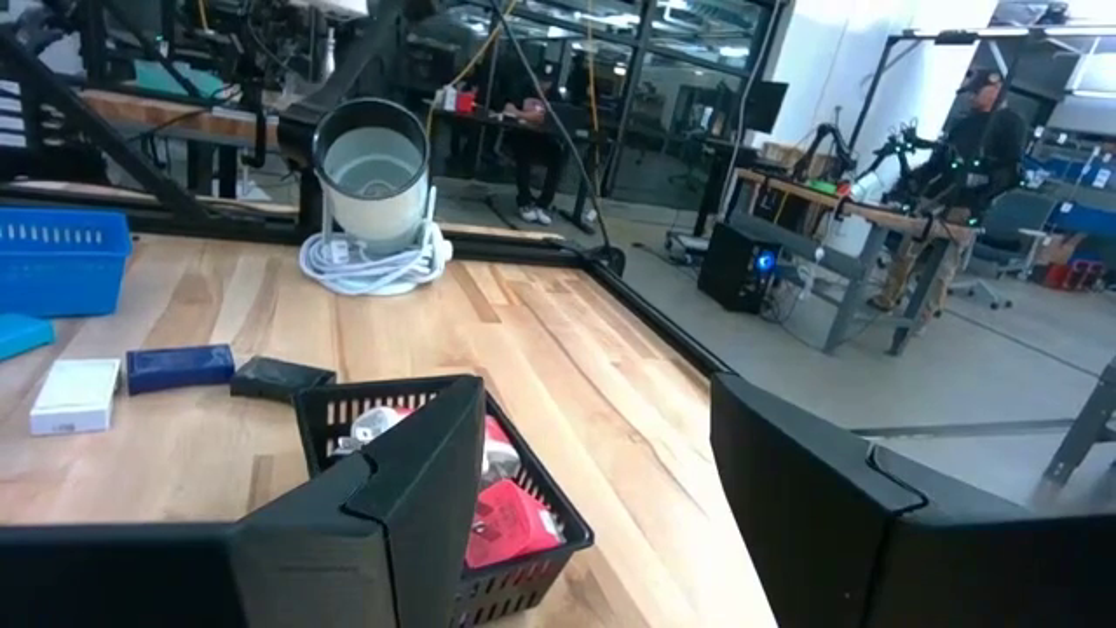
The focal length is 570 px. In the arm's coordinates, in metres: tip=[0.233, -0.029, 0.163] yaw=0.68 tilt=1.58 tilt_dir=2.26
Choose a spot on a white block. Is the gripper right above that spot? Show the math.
White block: at (72, 410)
Where the gripper would land: below the image
Error right in the image ~ -0.268 m
Error up in the image ~ 0.186 m
Image right, in the arm's axes = (cos(yaw), sin(yaw)) = (cos(0.68), sin(0.68)) = (0.778, 0.629)
Image up, in the arm's axes = (-sin(yaw), cos(yaw)) = (-0.629, 0.778)
Move = error right * image right + error up * image up = -0.268 * (0.778, 0.629) + 0.186 * (-0.629, 0.778) = (-0.325, -0.024) m
Goal = tip + move = (0.233, -0.029) + (-0.325, -0.024) = (-0.092, -0.053) m
Distance to move = sqrt((-0.325)**2 + (-0.024)**2) = 0.326 m
Lined up (within 0.02 m)? 0.326 >= 0.02, so no
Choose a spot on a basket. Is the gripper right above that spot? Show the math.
Basket: at (506, 587)
Where the gripper would land: below the image
Error right in the image ~ -0.008 m
Error up in the image ~ 0.099 m
Image right, in the arm's axes = (cos(yaw), sin(yaw)) = (cos(0.68), sin(0.68)) = (0.778, 0.629)
Image up, in the arm's axes = (-sin(yaw), cos(yaw)) = (-0.629, 0.778)
Move = error right * image right + error up * image up = -0.008 * (0.778, 0.629) + 0.099 * (-0.629, 0.778) = (-0.068, 0.072) m
Goal = tip + move = (0.233, -0.029) + (-0.068, 0.072) = (0.165, 0.043) m
Distance to move = sqrt((-0.068)**2 + 0.072**2) = 0.099 m
Lined up (within 0.02 m)? 0.099 >= 0.02, so no
